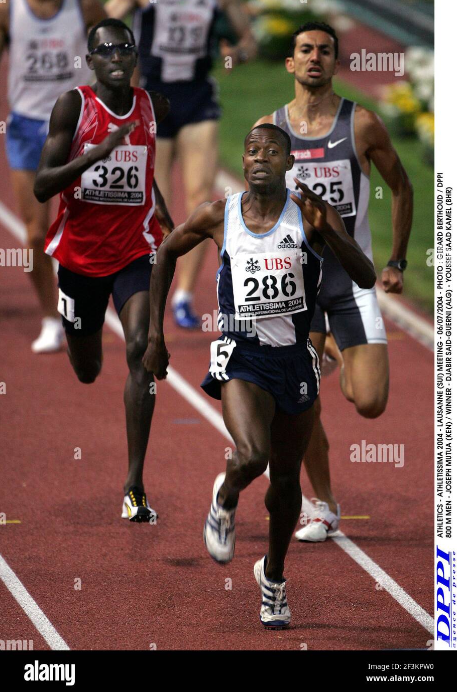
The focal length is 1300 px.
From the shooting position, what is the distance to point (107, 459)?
28.8 ft

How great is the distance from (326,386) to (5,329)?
320 cm

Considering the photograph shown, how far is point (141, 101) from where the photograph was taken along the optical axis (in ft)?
24.6

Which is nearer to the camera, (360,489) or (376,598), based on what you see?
(376,598)

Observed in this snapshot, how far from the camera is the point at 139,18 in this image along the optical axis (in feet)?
37.7

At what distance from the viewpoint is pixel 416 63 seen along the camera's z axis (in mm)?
18221

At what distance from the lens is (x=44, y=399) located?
10.1 metres

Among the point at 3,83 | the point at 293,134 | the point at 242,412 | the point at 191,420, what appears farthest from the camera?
the point at 3,83

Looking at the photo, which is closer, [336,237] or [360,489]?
[336,237]

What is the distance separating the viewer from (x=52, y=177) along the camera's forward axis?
7.07 metres

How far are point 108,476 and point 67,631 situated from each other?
238 centimetres

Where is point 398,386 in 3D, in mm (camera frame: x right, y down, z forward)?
(1400, 337, 10687)

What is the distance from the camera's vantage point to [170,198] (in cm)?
1175

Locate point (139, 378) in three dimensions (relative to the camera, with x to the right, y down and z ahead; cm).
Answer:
(-50, 18, 727)

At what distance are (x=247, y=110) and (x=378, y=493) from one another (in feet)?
40.4

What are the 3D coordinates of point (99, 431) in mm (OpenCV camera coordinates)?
(-932, 623, 9383)

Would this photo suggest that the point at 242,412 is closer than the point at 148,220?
Yes

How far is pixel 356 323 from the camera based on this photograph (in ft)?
24.0

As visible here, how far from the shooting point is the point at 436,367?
5148 mm

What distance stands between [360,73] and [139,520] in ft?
54.1

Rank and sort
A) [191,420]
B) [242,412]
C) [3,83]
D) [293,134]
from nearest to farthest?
[242,412] < [293,134] < [191,420] < [3,83]

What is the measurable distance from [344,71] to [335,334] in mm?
15281

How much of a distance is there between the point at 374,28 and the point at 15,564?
1783cm
